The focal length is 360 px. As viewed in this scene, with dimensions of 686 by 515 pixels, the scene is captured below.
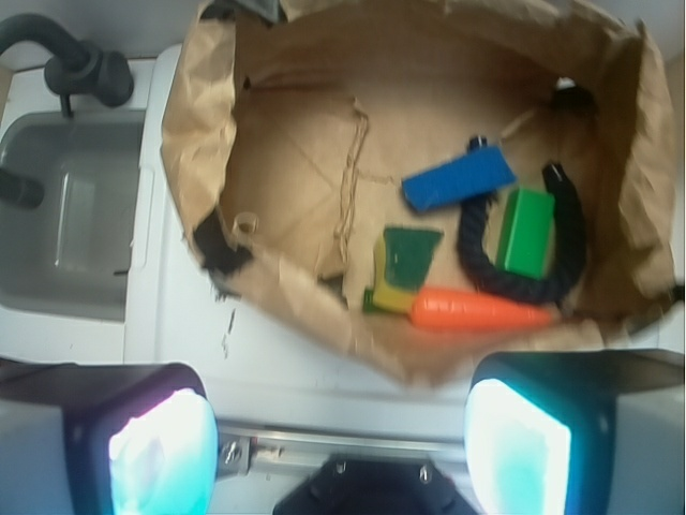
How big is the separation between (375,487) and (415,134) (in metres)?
0.260

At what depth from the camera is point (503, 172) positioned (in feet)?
0.753

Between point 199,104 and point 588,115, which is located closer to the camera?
point 199,104

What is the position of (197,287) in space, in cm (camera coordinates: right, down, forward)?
(-10.0, 1.9, 27.3)

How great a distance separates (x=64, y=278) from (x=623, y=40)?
475mm

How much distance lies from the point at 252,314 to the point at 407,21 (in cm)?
22.7

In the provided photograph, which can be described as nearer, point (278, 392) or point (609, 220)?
point (609, 220)

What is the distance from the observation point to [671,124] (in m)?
0.149

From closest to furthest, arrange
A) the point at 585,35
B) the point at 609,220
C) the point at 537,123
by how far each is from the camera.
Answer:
1. the point at 585,35
2. the point at 609,220
3. the point at 537,123

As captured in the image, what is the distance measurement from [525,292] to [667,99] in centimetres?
13.7

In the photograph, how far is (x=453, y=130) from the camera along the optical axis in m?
0.268

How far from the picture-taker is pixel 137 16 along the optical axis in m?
0.263

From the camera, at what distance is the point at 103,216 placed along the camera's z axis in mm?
360

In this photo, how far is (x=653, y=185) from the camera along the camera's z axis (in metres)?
0.154

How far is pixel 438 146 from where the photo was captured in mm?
268

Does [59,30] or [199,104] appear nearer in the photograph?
[199,104]

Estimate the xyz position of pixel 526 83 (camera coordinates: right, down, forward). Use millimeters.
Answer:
(149, -133, 251)

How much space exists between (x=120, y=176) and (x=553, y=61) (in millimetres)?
386

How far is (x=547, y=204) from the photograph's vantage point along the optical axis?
0.805 ft

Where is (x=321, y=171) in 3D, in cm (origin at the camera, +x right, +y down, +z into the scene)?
(-0.4, -7.0, 27.0)

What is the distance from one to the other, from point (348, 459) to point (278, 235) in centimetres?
17.2

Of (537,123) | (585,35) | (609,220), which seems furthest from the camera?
(537,123)

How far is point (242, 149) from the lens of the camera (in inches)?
10.78
